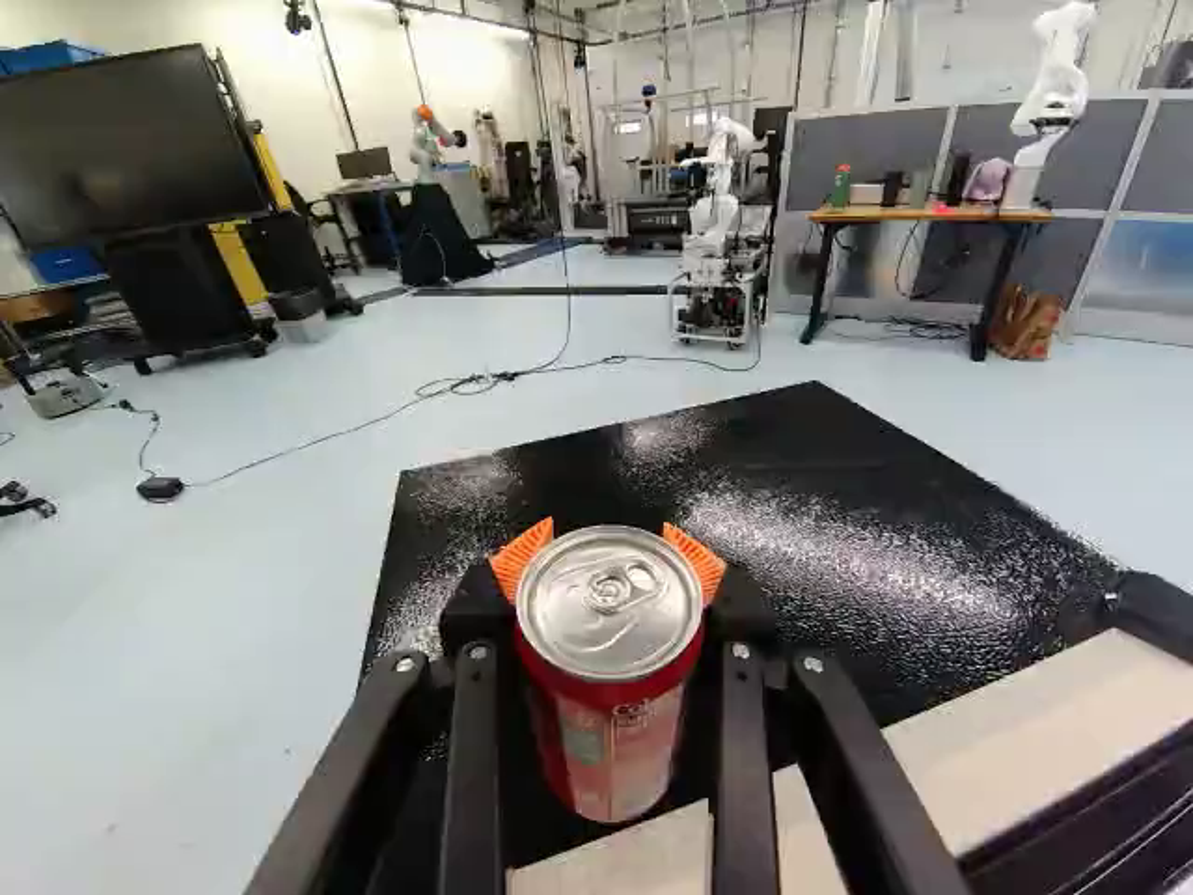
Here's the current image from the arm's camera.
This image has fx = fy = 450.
Prompt: Teleop here, how wide is the can at (610, 605) so I can set the jaws? (in centimeters) Round it.
Response: 5

Prompt: How much distance separates the camera from the can at (610, 605)? (in centimeters) Round it.
Response: 14

